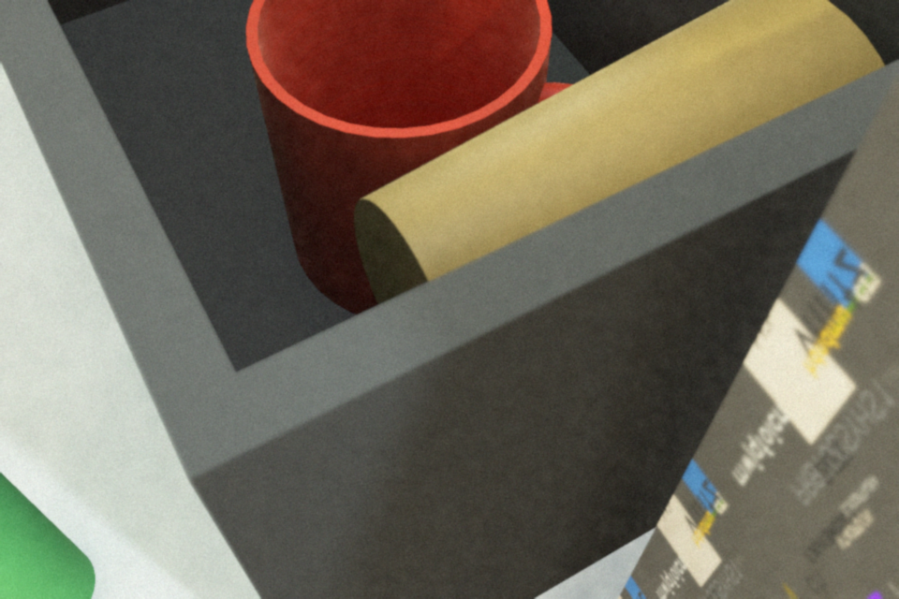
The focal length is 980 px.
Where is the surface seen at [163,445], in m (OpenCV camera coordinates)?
(-0.089, 0.045, 0.304)

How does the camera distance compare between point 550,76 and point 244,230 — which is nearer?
point 244,230

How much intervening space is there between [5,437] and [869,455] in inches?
10.72

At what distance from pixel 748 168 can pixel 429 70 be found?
8.11 inches

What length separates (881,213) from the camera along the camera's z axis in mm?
88

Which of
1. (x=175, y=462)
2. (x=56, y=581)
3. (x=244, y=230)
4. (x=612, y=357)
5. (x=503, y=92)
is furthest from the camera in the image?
(x=244, y=230)

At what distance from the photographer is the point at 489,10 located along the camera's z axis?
30.0 centimetres

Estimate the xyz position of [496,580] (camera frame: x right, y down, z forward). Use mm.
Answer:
(12, 68, 239)

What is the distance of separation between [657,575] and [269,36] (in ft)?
0.600

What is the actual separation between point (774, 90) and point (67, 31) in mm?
296

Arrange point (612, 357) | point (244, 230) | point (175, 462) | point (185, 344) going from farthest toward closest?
point (244, 230)
point (175, 462)
point (612, 357)
point (185, 344)

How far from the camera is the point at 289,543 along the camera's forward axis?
151 mm

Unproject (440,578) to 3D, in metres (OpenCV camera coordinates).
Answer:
(-0.002, 0.060, 0.211)

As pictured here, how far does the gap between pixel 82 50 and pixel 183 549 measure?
21.2cm

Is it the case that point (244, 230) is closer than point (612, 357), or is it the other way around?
point (612, 357)

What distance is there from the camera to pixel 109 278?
0.134 meters

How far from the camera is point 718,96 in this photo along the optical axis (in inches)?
8.34

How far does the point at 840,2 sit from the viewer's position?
251mm

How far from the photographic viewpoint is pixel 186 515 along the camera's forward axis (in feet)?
0.959

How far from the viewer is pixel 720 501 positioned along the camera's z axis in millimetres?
145

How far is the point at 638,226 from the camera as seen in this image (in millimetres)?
138

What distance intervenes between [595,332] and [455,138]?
0.113 m

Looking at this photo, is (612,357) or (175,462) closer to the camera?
(612,357)
